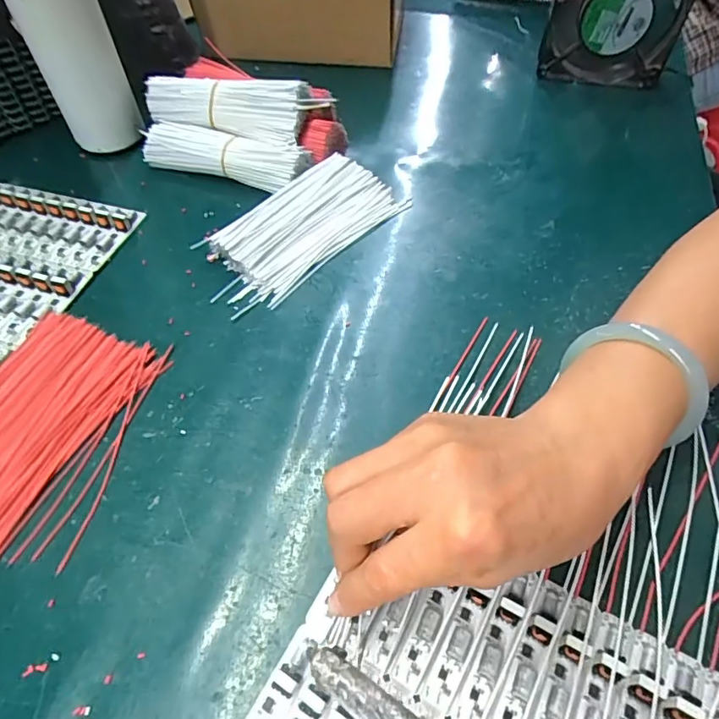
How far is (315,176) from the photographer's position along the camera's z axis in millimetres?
407

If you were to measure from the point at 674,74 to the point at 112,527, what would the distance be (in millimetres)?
642

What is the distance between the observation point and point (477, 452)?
19.1 centimetres

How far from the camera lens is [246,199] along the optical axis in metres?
0.43

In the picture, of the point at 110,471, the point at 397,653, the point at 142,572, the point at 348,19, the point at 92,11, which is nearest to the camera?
the point at 397,653

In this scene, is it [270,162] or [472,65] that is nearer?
[270,162]

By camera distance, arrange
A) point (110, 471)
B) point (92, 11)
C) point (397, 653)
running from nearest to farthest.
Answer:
1. point (397, 653)
2. point (110, 471)
3. point (92, 11)

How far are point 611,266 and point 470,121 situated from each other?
0.714ft

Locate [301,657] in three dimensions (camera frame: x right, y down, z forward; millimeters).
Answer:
(-26, 133, 222)

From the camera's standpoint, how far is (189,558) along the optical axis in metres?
0.25

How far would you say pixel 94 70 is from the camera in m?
0.42

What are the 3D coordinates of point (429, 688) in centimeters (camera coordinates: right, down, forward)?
(3.1, 14.5, 21.8)

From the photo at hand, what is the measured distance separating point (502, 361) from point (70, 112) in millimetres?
435

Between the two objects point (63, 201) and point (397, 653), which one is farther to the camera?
point (63, 201)

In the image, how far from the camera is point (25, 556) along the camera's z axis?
0.825ft

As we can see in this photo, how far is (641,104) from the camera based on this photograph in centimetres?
52.4

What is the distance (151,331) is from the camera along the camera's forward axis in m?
0.34

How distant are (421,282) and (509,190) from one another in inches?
5.31

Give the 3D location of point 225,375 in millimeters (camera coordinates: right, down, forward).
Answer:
(-86, 10, 319)

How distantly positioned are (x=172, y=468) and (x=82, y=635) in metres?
0.09

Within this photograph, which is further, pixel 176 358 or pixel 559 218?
pixel 559 218

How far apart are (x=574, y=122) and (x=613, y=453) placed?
0.44 m

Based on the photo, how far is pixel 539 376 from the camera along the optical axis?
31.3cm
